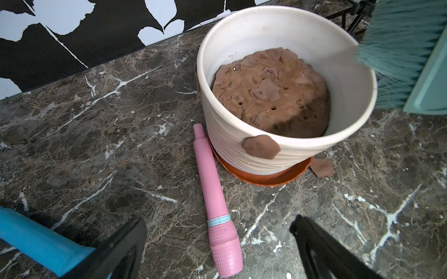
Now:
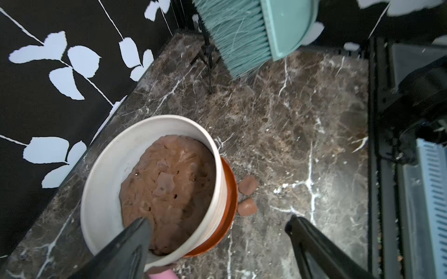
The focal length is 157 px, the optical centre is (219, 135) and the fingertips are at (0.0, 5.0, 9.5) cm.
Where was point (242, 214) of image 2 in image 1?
[298, 187]
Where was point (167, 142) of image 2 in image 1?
[286, 56]
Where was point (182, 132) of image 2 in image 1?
[309, 54]
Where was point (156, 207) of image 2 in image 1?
[249, 105]
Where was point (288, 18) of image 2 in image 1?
out of view
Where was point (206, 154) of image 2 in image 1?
[325, 92]
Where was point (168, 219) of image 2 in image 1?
[259, 122]
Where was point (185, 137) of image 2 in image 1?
[306, 63]
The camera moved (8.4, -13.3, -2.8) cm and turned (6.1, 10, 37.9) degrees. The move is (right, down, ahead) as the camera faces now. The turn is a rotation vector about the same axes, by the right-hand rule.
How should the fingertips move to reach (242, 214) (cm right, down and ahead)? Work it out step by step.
Match in image 1: (298, 187)
Lens distortion: small
Without the rotation = (298, 187) rotated by (-6.1, -10, -37.9) degrees = (288, 151)
Parallax in y = 151 - 214 = -63 px
Pixels from centre = 151 - 135 = 16 px
Depth = (focal length * move down - pixels from centre * move ahead) / parallax = (157 * (-13.3) - 16 * (-2.8)) / (-63) = (-2088.1 - (-44.8)) / (-63) = -2043.3 / (-63) = 32.4 cm
Right of the camera ≈ 4.7 cm
Down from the camera ≈ 15.5 cm
From the fingertips = (right, down, depth) - fingertips = (4.7, 15.5, 32.4) - (0.0, 5.0, 9.5) = (4.7, 10.5, 22.9) cm
Between the fingers? no
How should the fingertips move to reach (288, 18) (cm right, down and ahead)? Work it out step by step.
Match in image 1: out of view, so can't triangulate
Depth by eye ≈ 17.5 cm
Right of the camera ≈ 7.7 cm
Down from the camera ≈ -12.2 cm
From the fingertips = (right, down, depth) - fingertips = (7.7, -12.2, 17.5) - (0.0, 5.0, 9.5) = (7.7, -17.2, 8.0) cm
Between the fingers? no
